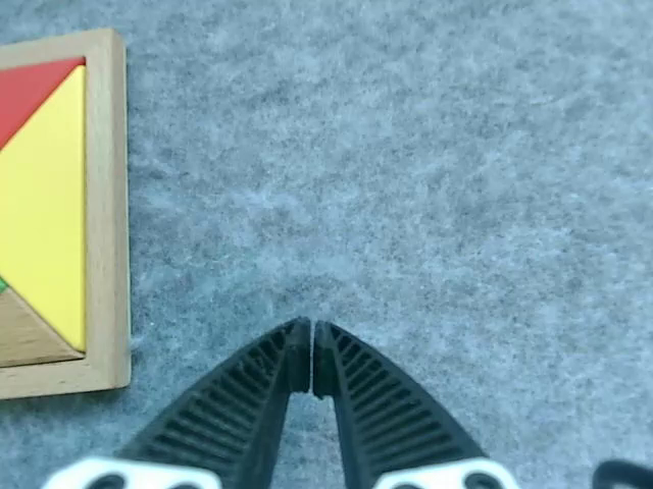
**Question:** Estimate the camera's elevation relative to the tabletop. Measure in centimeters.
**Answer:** 14.0 cm

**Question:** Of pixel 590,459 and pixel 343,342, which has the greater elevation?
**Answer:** pixel 343,342

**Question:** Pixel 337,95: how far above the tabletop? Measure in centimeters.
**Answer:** 0.0 cm

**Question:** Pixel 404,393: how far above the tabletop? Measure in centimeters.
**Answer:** 3.8 cm

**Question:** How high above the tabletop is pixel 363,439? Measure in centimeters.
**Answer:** 4.9 cm

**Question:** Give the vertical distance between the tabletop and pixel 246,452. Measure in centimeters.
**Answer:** 5.4 cm

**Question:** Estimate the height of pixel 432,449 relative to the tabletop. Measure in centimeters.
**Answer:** 5.0 cm

